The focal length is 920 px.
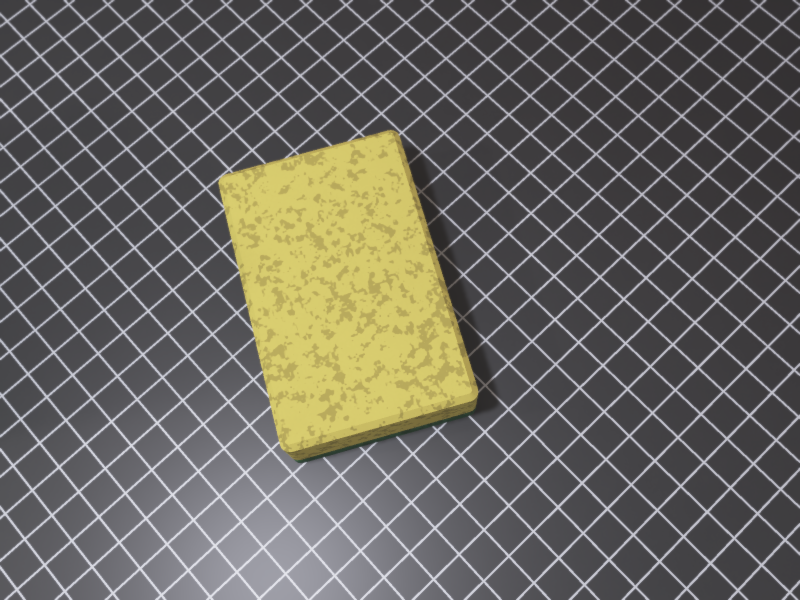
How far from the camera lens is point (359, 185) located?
303 millimetres

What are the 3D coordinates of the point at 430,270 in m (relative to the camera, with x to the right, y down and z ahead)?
(0.010, -0.009, 0.292)

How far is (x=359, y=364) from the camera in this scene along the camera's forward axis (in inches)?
11.18

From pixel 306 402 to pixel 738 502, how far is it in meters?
0.14

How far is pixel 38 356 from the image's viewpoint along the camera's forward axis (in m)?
0.32

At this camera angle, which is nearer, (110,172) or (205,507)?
(205,507)

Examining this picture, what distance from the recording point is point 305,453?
28.7 cm

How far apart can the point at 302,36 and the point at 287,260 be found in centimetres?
10.5

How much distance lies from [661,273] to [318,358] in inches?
4.81

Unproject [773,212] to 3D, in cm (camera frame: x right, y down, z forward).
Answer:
(13.0, -3.1, 32.2)

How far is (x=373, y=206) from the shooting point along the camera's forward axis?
30.0 centimetres

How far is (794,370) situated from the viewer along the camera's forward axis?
11.99 inches

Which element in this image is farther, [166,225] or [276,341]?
[166,225]

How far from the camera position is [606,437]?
30.1 centimetres

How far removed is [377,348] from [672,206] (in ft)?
0.39

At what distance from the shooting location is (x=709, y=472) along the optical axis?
0.30 m

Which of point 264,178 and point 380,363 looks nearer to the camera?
point 380,363

